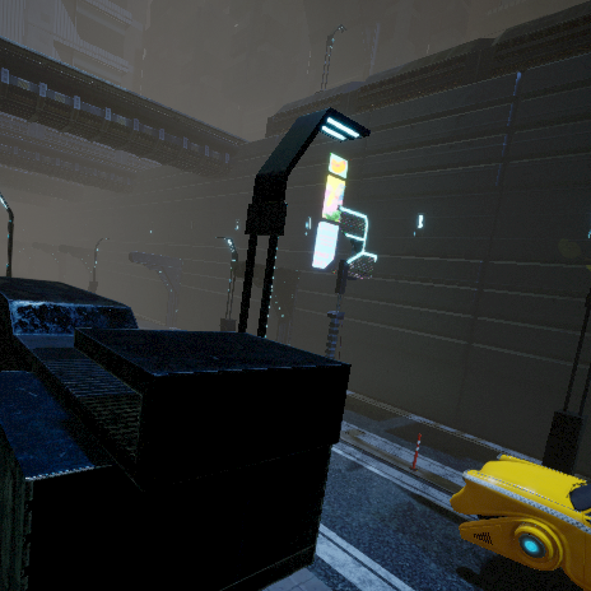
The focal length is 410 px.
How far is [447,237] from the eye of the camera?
15.2m

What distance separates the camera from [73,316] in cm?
388

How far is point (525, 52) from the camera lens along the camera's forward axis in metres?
14.6

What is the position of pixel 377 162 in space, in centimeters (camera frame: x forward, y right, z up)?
(1762, 339, 537)

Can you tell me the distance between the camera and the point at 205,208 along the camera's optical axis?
2749cm

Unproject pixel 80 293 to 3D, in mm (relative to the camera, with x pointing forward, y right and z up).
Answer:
(5013, -2639, -8)

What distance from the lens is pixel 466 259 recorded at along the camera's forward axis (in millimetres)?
14850

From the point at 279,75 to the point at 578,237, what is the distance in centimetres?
4071

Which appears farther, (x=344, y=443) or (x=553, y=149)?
(x=553, y=149)

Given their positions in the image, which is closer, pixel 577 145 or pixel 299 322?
pixel 577 145

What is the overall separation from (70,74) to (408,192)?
15.9 metres

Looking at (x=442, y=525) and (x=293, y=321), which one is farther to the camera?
(x=293, y=321)

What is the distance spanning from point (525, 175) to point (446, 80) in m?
5.41

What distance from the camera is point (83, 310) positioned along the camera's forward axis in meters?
4.01

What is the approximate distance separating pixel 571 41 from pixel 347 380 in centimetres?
1606

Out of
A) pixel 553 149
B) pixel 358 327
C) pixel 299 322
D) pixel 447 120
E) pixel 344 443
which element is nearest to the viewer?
pixel 344 443

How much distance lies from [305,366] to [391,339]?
14.9 meters

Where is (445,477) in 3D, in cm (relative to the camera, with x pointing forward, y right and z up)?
(994, 380, -465)

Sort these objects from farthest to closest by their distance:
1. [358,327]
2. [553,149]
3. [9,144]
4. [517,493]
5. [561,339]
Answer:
1. [9,144]
2. [358,327]
3. [553,149]
4. [561,339]
5. [517,493]

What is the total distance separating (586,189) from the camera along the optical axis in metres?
12.3

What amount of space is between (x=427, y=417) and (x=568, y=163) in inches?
367

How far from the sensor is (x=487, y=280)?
13819 millimetres

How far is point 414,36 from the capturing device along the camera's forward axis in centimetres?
3742
